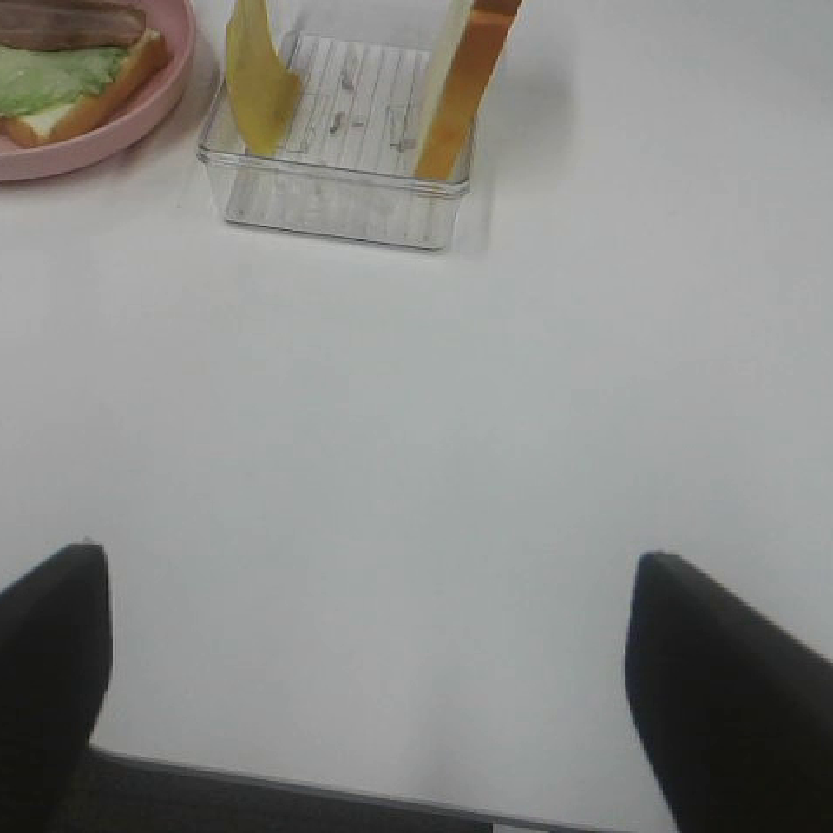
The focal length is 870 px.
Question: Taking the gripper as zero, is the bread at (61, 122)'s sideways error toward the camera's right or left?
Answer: left

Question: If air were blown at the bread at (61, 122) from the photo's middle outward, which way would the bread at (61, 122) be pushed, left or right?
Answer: left

